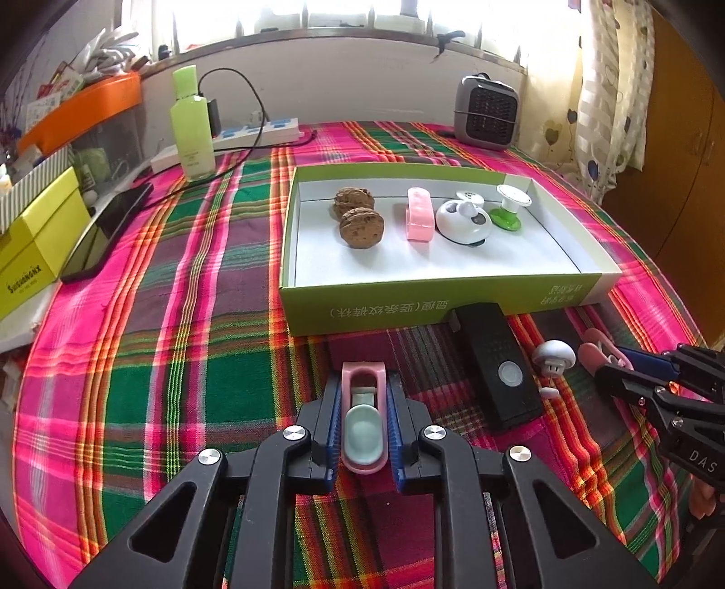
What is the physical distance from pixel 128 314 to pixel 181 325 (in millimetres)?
56

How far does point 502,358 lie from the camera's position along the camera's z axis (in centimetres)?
11.6

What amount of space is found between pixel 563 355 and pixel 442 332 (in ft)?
0.229

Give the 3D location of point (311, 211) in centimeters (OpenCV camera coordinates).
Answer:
(-4.2, -8.0, 22.0)

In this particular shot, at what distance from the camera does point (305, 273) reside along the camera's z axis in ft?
0.564

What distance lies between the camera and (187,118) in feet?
0.728

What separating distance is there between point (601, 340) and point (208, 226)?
1.042ft

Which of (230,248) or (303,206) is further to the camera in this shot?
(303,206)

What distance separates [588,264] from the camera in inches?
7.08

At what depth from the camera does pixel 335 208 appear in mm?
203

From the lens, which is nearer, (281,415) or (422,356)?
(281,415)

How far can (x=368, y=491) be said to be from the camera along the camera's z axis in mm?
97

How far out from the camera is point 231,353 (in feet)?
0.446

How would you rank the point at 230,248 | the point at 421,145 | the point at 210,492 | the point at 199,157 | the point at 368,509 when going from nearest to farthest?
the point at 210,492
the point at 368,509
the point at 230,248
the point at 199,157
the point at 421,145

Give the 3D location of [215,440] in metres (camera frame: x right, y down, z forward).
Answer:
(-0.068, 0.062, 0.106)

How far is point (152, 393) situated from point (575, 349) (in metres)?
0.258

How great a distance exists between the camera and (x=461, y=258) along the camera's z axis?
19.0 cm
